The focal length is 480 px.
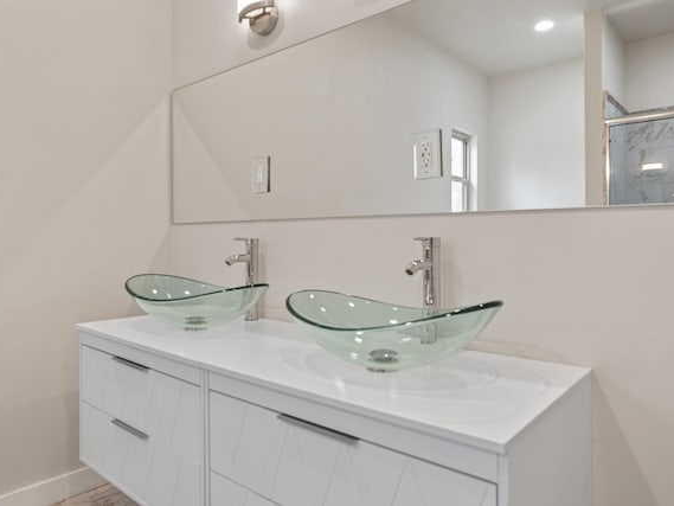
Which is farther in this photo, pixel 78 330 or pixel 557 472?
pixel 78 330

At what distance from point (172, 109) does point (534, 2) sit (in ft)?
5.31

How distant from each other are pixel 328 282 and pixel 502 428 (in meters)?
0.91

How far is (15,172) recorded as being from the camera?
1.75m

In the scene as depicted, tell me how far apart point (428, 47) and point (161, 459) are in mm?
1362

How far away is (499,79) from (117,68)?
1.59 meters

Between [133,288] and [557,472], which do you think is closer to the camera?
[557,472]

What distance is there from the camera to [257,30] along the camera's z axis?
179 centimetres

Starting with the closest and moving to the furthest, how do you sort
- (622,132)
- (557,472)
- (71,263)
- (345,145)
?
(557,472), (622,132), (345,145), (71,263)

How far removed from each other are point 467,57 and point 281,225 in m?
0.83

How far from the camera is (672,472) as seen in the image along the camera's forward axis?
0.98m

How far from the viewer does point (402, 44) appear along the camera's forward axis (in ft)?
4.59

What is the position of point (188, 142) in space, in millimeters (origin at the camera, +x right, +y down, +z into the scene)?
(-654, -487, 2122)

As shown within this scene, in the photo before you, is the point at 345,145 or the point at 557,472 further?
the point at 345,145

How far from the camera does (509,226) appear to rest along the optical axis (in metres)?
1.19

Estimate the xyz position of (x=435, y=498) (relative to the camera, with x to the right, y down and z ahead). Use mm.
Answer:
(158, 393, 762)

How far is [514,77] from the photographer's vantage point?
1.23 m

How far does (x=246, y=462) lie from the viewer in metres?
1.06

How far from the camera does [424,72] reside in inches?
53.9

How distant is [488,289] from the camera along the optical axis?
1222 mm

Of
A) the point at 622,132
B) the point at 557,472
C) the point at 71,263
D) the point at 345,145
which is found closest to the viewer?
the point at 557,472

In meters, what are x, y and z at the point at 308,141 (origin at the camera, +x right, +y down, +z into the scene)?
(-0.10, -0.39, 1.66)

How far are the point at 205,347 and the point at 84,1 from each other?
1.53 m
